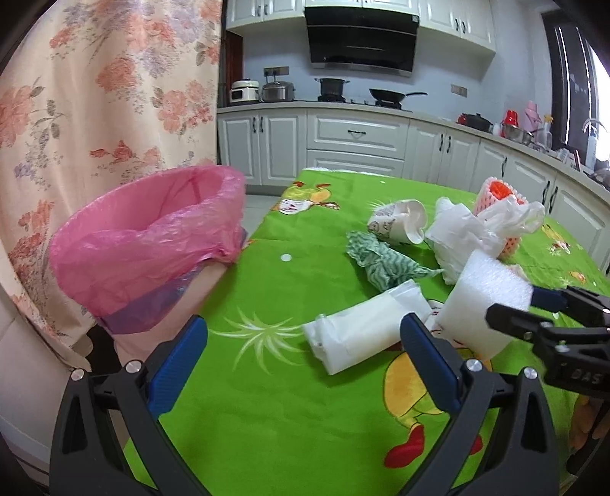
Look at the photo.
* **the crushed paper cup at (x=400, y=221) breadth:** 5.0 centimeters
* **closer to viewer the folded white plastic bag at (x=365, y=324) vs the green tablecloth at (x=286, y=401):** The green tablecloth
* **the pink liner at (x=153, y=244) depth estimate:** 13.2 centimeters
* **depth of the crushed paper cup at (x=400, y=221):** 23.0 centimeters
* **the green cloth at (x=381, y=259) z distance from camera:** 20.3 centimeters
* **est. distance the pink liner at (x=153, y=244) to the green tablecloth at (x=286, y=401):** 13.4 centimeters
